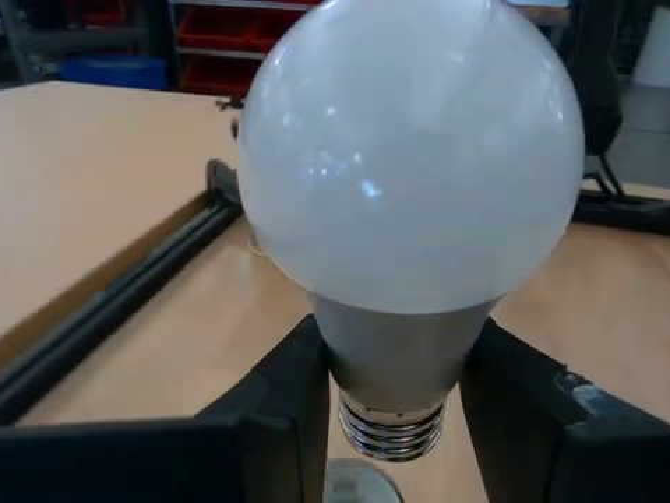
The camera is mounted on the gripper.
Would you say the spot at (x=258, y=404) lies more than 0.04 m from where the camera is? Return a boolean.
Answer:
true
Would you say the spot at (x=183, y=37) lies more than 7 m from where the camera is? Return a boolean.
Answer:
false
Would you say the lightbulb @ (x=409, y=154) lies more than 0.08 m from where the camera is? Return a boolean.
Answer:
false
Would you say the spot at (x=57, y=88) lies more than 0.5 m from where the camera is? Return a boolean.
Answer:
true
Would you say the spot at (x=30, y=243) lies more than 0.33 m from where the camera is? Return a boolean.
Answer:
true
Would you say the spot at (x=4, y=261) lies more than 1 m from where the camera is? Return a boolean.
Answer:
false
